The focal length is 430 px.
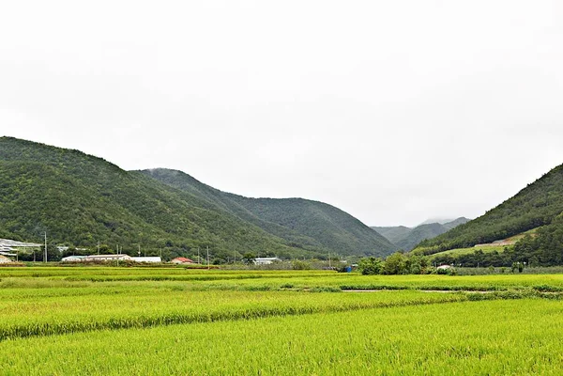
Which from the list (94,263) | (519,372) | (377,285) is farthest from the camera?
(94,263)

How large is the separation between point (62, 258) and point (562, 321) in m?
81.2

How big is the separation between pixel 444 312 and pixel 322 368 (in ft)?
31.2

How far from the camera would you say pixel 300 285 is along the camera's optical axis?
1384 inches

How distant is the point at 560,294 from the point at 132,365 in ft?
80.3

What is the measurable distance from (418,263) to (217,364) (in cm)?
5960

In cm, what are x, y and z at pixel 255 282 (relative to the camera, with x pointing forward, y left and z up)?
(3819, 230, -839)

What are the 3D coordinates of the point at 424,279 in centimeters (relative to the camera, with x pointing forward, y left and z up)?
(3909, -1304, -834)

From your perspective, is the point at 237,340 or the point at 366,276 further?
the point at 366,276

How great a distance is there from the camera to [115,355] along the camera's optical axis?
952cm

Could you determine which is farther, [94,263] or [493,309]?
[94,263]

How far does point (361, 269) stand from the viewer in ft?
212

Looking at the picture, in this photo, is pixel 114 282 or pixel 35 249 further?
pixel 35 249

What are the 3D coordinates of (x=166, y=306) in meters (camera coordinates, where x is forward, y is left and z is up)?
(17.53, 4.70, -4.85)

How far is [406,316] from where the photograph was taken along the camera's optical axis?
49.3 feet

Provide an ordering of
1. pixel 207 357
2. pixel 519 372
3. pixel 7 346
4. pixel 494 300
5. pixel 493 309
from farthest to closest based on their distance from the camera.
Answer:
pixel 494 300 > pixel 493 309 > pixel 7 346 > pixel 207 357 > pixel 519 372

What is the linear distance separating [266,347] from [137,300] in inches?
534

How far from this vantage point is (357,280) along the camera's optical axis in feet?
131

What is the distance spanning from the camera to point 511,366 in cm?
788

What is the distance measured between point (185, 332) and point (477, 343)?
774cm

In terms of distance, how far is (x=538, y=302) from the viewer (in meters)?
19.3

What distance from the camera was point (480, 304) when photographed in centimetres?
1923

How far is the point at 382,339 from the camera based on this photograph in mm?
10719
